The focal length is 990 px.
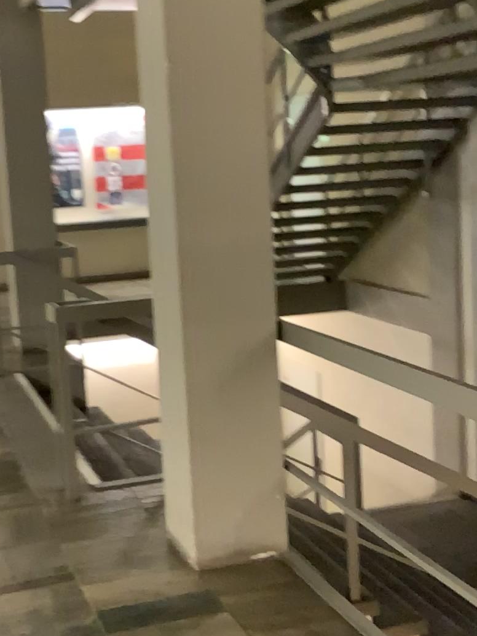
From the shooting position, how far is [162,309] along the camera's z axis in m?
3.62

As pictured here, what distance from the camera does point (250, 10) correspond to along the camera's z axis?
3474 millimetres

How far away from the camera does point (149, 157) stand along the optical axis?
3462 millimetres

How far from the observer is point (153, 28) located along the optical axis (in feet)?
11.1

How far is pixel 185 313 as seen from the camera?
364cm

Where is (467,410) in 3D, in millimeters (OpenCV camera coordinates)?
(566, 229, 2516)

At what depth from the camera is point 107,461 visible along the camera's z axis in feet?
15.5

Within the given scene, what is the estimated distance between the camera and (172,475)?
3731 millimetres

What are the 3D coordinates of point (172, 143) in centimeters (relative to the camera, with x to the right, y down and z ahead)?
(-24, -63, 354)

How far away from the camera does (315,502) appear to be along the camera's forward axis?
3706 millimetres

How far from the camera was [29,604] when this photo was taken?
11.3 ft

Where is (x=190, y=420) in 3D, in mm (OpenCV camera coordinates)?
(-178, 376, 3655)
